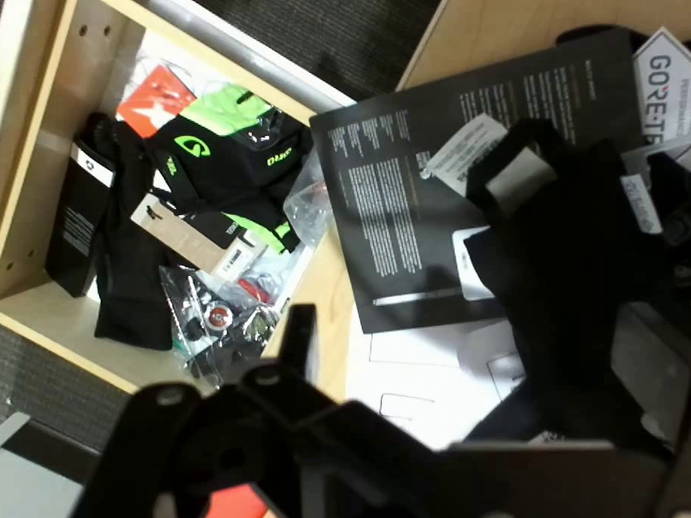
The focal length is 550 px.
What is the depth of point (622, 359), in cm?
15.7
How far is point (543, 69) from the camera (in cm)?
25.0
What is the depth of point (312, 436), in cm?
9.1
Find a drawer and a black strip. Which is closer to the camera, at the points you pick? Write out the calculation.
Drawer: pixel (64, 38), depth ~ 42.5 cm
Black strip: pixel (43, 446), depth ~ 140.2 cm
Comparison: 42.5 < 140.2
Answer: drawer
